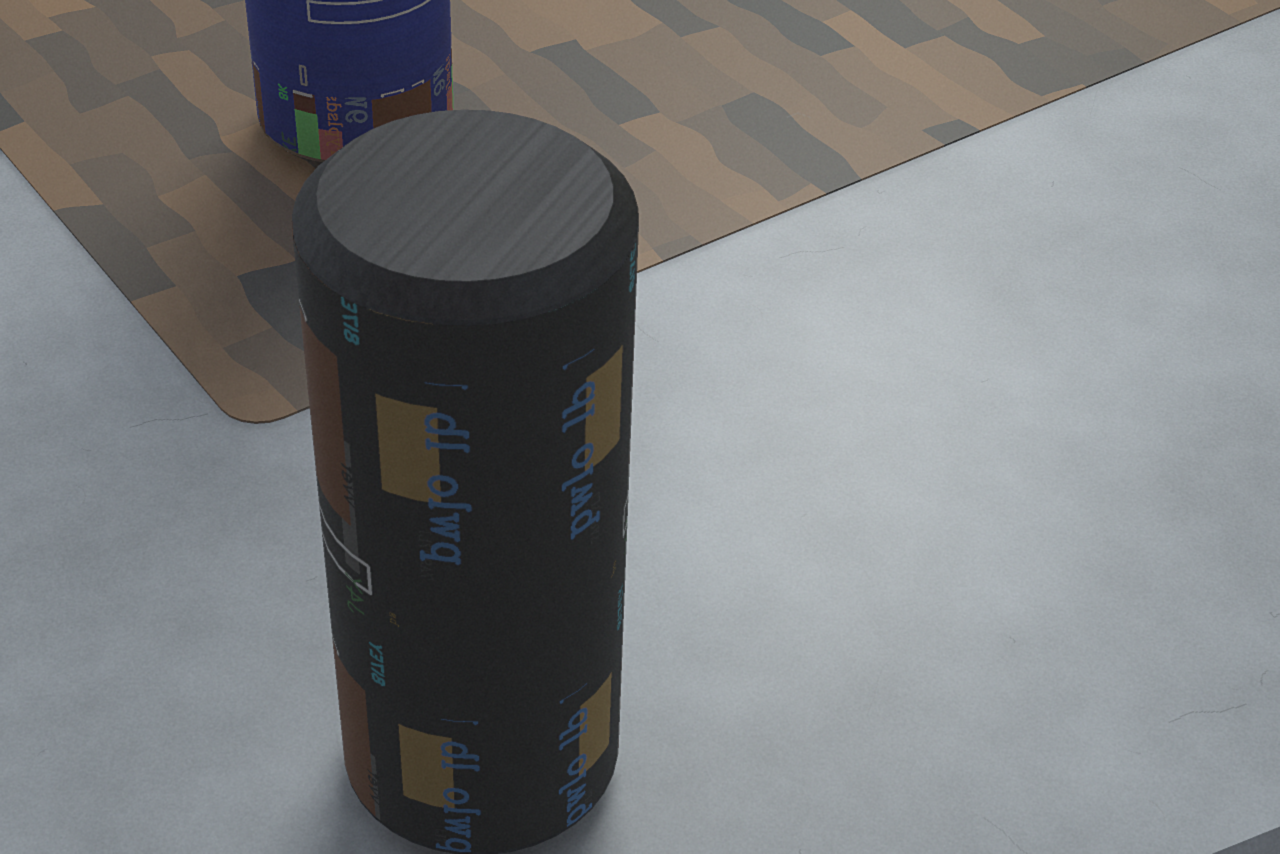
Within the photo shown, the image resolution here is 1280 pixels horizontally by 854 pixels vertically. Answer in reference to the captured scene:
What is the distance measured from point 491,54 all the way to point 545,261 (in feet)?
1.005

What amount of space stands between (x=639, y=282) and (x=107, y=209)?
139 millimetres

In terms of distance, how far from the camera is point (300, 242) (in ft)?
1.014

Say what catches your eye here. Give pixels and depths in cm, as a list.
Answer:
- can (472,467): 31.6 cm

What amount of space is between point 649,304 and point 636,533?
0.081m

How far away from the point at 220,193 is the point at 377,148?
22.9 cm

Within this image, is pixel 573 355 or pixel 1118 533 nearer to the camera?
pixel 573 355

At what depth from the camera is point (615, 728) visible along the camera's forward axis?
387 mm

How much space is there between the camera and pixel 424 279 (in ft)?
0.977

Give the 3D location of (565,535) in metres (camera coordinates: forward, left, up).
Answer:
(0.334, 0.012, -0.018)

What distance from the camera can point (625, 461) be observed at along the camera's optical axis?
0.342 metres

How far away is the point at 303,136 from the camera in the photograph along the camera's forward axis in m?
0.541

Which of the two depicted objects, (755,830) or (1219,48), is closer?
(755,830)

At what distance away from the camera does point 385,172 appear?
1.041 ft

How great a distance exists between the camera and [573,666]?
35.6 cm

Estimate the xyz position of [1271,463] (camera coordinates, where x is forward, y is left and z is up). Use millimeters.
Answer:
(475, -145, -8)

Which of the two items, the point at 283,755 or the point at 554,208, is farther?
the point at 283,755

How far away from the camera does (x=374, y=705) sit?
0.362 metres
